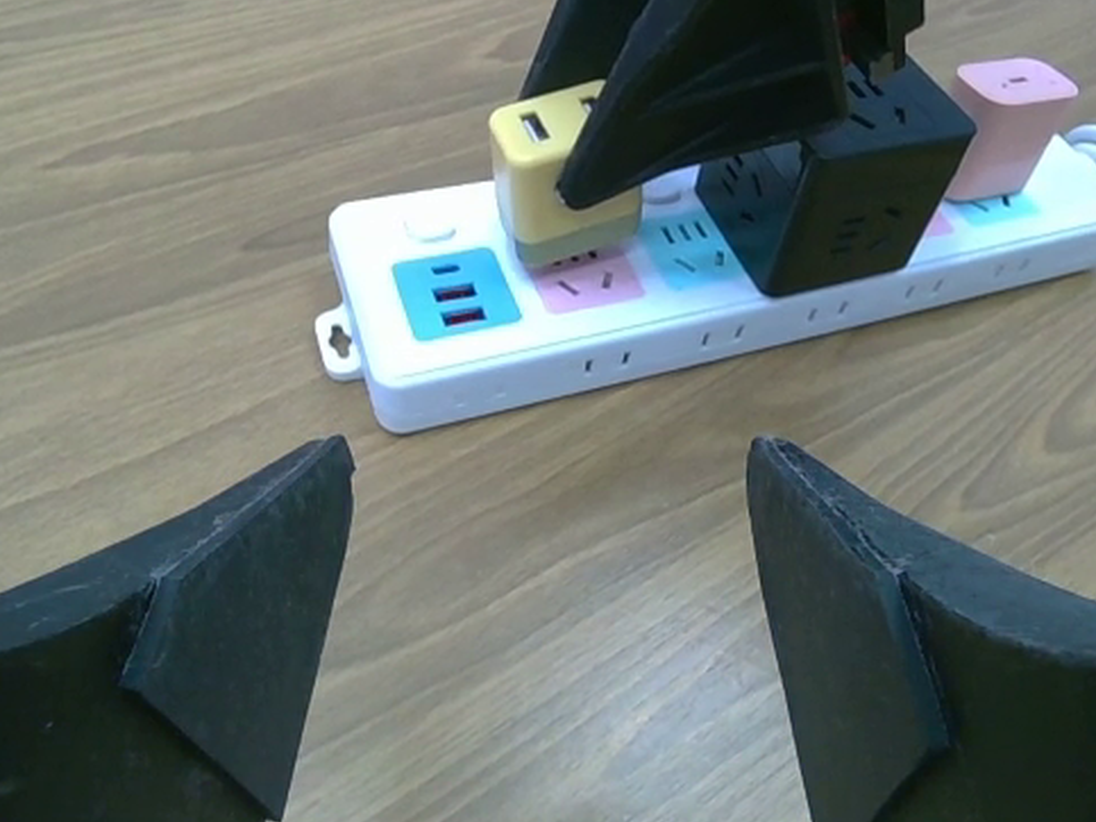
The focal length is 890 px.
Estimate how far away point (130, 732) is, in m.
0.079
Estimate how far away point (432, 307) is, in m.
0.271
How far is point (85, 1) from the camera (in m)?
0.399
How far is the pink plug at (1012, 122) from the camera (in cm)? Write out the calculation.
Real size ≈ 4.9 cm
Edge pixels: (1009, 194), (1015, 60)
Size in pixels = sqrt((1015 - 1009)^2 + (194 - 60)^2) = 134 px
Depth = focal length * real size / size in pixels = 890 * 4.9 / 134 = 32.5 cm
